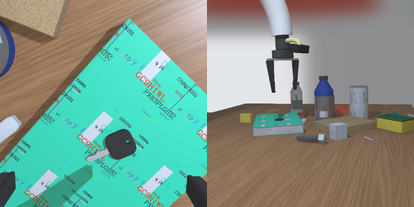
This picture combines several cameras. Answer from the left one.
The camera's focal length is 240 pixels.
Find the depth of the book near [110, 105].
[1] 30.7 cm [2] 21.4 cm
2
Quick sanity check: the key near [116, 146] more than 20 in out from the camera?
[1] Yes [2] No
2
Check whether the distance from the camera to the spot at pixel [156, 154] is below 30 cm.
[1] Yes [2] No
1
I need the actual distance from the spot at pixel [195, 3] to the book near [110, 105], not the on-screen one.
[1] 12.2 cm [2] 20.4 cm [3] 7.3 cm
1
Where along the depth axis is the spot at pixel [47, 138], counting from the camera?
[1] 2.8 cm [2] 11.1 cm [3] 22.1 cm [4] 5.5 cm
3
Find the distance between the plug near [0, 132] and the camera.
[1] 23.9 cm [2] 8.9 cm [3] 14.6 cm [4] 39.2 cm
1
